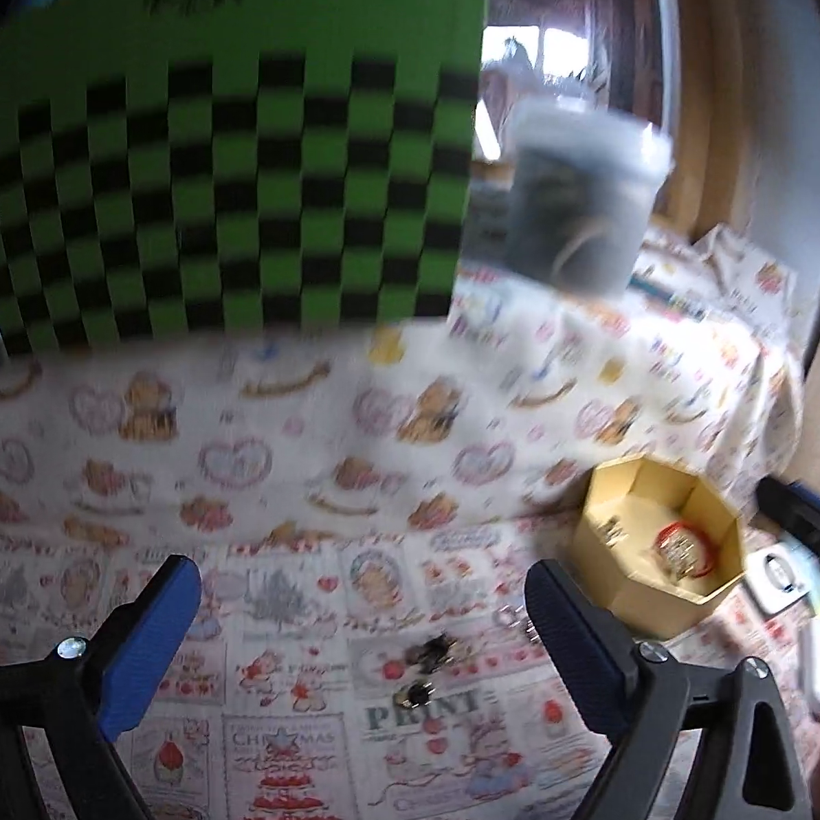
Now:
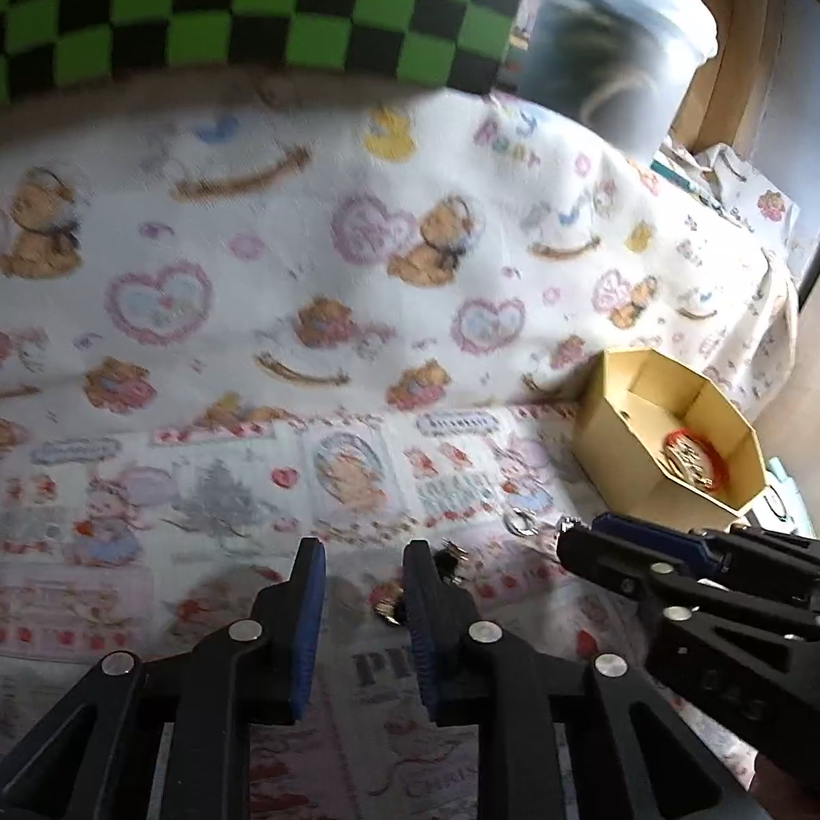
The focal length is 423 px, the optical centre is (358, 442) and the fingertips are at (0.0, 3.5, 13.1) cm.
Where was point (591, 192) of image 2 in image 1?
[557, 349]
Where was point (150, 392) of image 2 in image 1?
[229, 519]
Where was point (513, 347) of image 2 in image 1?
[508, 476]
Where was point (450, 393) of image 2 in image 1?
[459, 515]
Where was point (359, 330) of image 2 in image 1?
[381, 477]
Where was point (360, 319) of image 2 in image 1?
[381, 470]
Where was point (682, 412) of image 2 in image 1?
[680, 505]
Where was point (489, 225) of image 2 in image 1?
[472, 393]
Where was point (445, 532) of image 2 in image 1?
[445, 625]
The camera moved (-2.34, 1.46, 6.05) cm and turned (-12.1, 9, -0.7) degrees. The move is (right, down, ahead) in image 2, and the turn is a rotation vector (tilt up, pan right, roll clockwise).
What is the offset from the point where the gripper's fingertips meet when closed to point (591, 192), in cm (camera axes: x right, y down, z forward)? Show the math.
In image 1: (557, 349)
Lens distortion: too large to triangulate
Estimated depth: about 12.8 cm
Right of the camera: about 9.3 cm
Down from the camera: about -10.0 cm
Offset = (right, down, depth) - fingertips = (9.3, -10.0, 12.8) - (0.0, 3.5, 13.1) = (9.3, -13.5, -0.3) cm
Would closing now pinch that exact spot? no
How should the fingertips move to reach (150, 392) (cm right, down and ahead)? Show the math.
In image 1: (229, 519)
Lens distortion: too large to triangulate
Estimated depth: about 15.3 cm
Right of the camera: about -8.3 cm
Down from the camera: about -2.0 cm
Offset = (right, down, depth) - fingertips = (-8.3, -2.0, 15.3) - (0.0, 3.5, 13.1) = (-8.3, -5.5, 2.2) cm
Would closing now pinch that exact spot? no
